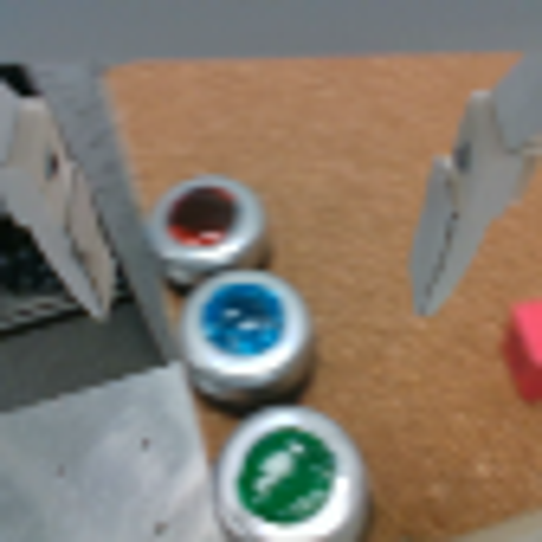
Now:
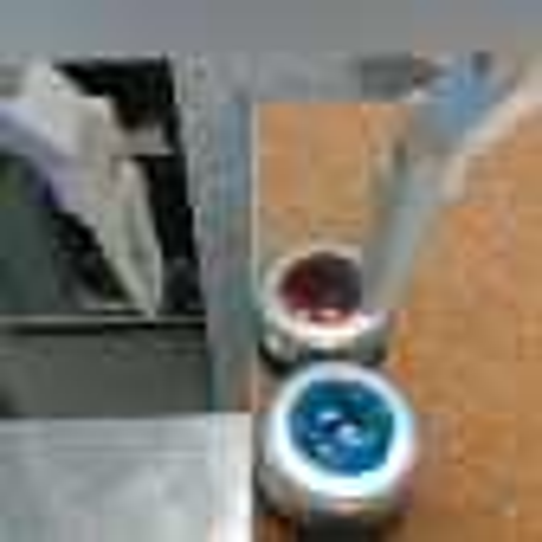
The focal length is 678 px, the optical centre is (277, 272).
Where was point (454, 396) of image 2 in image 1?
[334, 275]
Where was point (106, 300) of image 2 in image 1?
[28, 298]
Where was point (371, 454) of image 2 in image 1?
[270, 334]
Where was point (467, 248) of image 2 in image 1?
[320, 153]
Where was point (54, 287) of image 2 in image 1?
out of view
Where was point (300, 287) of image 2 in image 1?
[184, 221]
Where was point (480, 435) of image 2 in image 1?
[359, 298]
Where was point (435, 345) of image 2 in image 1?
[310, 239]
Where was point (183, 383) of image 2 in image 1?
[126, 355]
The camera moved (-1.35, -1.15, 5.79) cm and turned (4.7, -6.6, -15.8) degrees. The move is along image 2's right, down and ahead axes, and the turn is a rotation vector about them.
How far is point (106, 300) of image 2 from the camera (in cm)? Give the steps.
Match in image 1: (28, 298)
Lens distortion: small
Without the rotation = (28, 298) rotated by (-4.7, 6.6, 15.8) degrees = (107, 295)
Disparity in y = 295 - 300 = -5 px, too small to triangulate
Estimated depth ≈ 186.3 cm
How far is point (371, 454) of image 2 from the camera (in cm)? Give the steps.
Match in image 1: (270, 334)
Lens distortion: small
Without the rotation = (270, 334) rotated by (-4.7, 6.6, 15.8) degrees = (323, 397)
Disparity in y = 397 - 454 = -57 px
Pixels from centre = 397 - 272 = 125 px
Depth = (focal length * move down - pixels from centre * move ahead) / disparity = (678 * (-1.15) - 125 * 5.79) / (-57) = (-779.7 - 723.75) / (-57) = -1503.45 / (-57) = 26.4 cm
